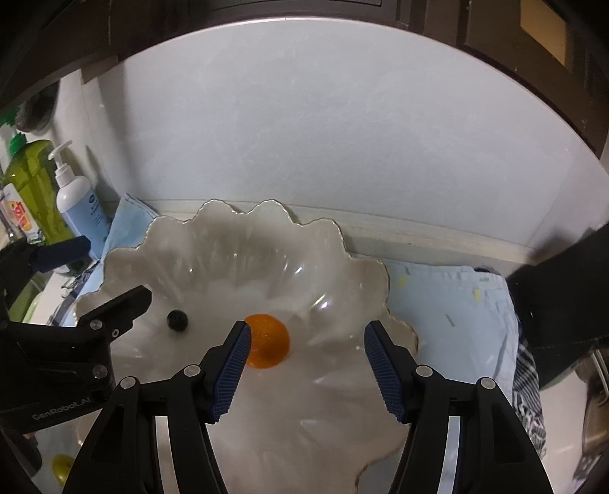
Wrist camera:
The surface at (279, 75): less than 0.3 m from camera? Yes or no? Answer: Yes.
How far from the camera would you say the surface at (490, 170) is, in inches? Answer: 7 in.
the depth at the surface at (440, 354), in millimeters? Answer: 192 mm.
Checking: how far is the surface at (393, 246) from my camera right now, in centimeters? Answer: 25 cm.
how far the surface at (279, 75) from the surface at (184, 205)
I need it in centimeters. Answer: 19 cm.
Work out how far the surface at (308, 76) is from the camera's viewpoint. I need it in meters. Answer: 0.14 m.
